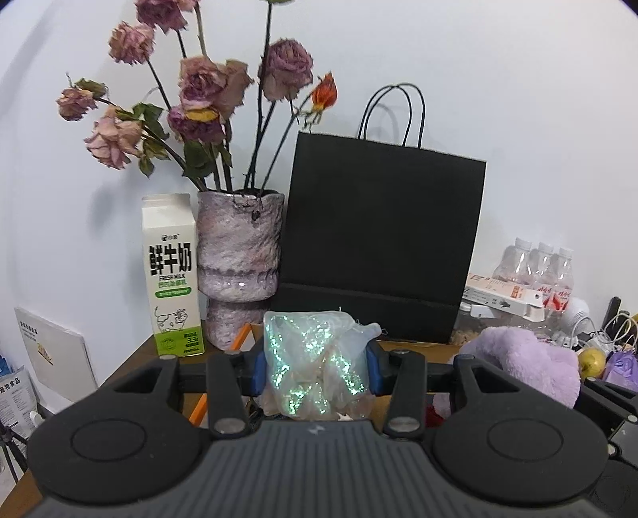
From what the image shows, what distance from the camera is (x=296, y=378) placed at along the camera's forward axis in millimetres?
116

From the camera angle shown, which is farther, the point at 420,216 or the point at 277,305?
the point at 277,305

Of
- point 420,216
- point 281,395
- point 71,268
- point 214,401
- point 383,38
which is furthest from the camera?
point 71,268

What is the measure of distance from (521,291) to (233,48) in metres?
0.625

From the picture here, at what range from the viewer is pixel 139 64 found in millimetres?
412

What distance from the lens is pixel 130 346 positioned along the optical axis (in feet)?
1.919

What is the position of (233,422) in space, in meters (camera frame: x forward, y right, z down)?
(0.060, -0.019, 0.037)

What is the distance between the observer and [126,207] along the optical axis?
49.5cm

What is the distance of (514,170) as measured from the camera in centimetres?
42.9

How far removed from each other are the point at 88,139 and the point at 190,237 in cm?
18.6

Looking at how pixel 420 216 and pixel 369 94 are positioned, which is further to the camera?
pixel 369 94

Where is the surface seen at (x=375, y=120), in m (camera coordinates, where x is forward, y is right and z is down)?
(0.432, 0.093, -0.232)

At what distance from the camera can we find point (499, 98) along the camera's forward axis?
0.394 m

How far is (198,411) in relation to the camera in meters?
0.220

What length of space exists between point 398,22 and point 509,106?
0.247 m

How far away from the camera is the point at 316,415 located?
0.111 m

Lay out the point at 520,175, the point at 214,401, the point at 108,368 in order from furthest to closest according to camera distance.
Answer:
the point at 108,368
the point at 520,175
the point at 214,401

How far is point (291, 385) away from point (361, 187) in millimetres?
291

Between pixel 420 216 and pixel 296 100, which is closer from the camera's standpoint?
pixel 420 216

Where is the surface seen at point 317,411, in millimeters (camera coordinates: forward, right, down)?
(111, 0, 60)

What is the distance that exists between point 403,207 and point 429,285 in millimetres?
110

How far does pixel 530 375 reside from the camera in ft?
0.348

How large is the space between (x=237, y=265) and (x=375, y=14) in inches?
18.85
